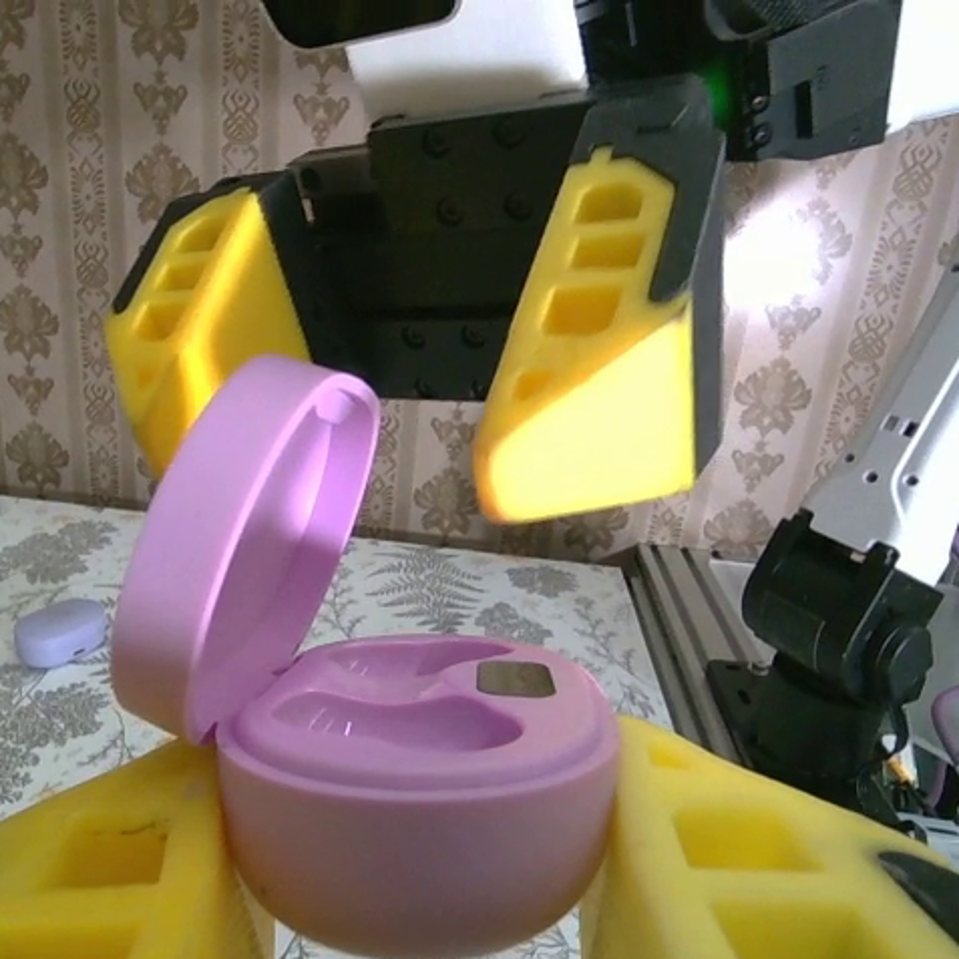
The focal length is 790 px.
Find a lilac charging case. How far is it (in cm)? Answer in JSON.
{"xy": [405, 785], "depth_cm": 6.1}
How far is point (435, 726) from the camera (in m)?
0.074
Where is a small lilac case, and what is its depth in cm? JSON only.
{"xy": [63, 634], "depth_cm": 50.4}
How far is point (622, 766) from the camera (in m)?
0.074
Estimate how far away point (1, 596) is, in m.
0.582
